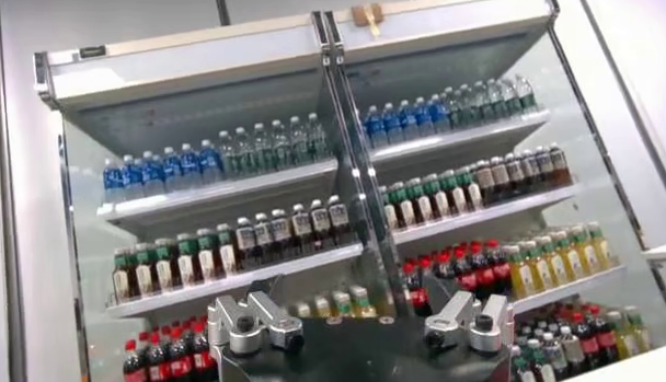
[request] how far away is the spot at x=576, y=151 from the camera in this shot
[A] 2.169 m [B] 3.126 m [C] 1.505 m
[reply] C
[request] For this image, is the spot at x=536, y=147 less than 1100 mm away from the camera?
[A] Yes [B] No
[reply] B
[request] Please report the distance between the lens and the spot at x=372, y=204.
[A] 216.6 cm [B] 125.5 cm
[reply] B
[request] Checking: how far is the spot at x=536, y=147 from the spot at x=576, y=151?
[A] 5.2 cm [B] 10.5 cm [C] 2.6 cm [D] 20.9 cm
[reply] D
